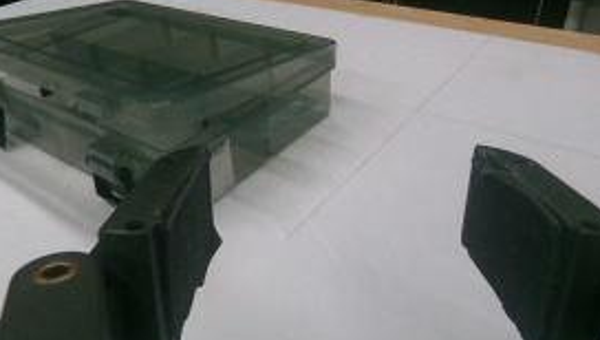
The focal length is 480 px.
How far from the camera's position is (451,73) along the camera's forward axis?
34.5 centimetres

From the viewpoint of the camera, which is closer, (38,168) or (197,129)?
(197,129)

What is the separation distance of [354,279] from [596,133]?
0.179 meters

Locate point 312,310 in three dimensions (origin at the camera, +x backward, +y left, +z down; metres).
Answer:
(-0.180, -0.005, 0.052)

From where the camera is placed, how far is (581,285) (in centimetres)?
7.2

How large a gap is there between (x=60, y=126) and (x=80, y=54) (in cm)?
8.7

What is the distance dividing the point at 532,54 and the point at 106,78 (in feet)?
1.007

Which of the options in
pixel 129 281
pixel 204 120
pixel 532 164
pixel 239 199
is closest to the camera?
pixel 129 281

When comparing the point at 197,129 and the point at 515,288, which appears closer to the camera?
the point at 515,288

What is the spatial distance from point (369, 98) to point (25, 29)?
0.761ft

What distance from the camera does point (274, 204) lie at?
9.15 inches

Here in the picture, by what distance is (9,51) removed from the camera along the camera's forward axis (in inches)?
9.96

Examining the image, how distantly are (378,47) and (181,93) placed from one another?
0.228 m

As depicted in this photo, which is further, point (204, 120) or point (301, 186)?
point (301, 186)

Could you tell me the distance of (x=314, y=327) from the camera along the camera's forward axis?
173 mm

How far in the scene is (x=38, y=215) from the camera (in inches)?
9.17

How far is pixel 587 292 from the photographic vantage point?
2.86 inches

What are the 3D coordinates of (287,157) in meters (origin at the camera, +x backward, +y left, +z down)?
(-0.266, 0.007, -0.007)

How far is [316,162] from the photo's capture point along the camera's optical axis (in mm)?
261

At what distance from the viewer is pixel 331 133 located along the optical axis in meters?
0.285

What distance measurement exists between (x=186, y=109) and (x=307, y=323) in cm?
10.1

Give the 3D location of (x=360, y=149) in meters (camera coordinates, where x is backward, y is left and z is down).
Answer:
(-0.270, -0.034, -0.012)

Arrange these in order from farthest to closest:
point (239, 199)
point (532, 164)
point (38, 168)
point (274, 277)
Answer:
point (38, 168)
point (239, 199)
point (274, 277)
point (532, 164)
